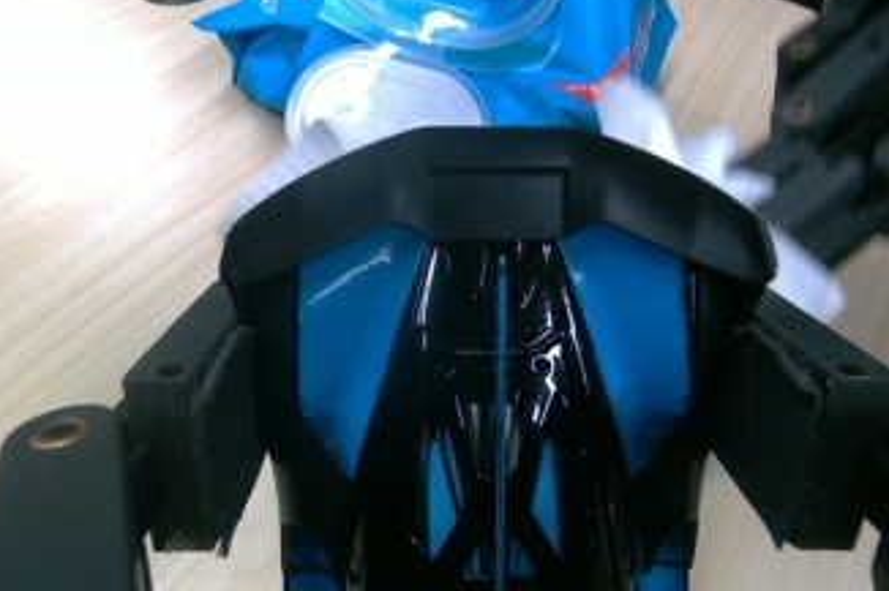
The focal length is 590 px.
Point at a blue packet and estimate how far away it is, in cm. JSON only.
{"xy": [541, 66], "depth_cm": 25.3}
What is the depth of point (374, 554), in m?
0.080
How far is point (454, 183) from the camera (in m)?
0.069
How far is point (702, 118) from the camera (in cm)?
31.4
